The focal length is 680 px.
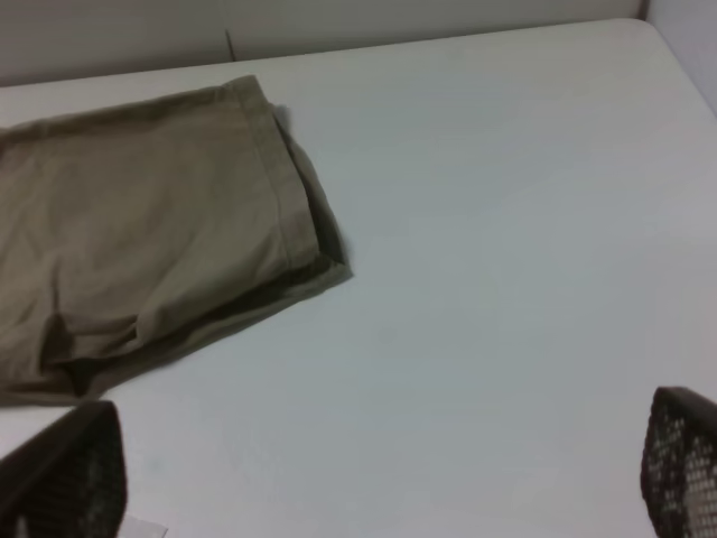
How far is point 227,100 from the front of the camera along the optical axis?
2.207ft

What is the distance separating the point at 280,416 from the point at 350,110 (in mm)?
340

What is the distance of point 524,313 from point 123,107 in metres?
0.424

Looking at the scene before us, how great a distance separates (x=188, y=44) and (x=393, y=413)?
483mm

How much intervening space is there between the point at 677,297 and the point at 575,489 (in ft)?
0.578

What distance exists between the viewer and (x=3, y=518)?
3.56 inches

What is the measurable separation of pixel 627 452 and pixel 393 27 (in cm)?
50.2

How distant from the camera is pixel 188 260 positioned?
1.766 ft

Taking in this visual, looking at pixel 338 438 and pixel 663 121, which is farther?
pixel 663 121

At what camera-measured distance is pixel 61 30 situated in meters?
0.712

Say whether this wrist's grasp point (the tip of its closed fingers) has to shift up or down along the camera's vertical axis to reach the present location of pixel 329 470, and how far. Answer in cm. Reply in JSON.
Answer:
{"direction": "down", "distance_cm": 9.8}

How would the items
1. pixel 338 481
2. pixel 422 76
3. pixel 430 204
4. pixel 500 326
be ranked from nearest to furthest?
pixel 338 481
pixel 500 326
pixel 430 204
pixel 422 76

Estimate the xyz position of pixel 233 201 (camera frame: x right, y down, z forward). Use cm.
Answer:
(-10.9, -5.9, 58.4)

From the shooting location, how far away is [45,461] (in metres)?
0.102

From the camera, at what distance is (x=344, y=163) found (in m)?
0.631

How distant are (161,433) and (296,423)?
91mm

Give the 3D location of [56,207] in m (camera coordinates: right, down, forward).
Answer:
(-0.266, -0.054, 0.603)

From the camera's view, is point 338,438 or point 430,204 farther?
point 430,204

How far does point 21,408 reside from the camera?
0.485 meters

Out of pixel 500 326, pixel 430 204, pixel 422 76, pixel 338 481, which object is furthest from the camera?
pixel 422 76

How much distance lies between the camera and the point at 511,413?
0.456 meters

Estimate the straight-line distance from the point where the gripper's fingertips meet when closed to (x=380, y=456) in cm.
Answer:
33.4

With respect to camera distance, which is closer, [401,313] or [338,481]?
[338,481]

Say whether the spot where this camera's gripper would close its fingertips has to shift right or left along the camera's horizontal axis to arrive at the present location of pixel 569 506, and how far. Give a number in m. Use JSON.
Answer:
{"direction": "right", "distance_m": 0.123}

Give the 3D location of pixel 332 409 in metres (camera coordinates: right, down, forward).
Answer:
(-0.020, 0.095, 0.466)

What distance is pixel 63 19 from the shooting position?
0.702 metres

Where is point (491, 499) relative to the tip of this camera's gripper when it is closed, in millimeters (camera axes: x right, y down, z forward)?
(77, 110, 300)
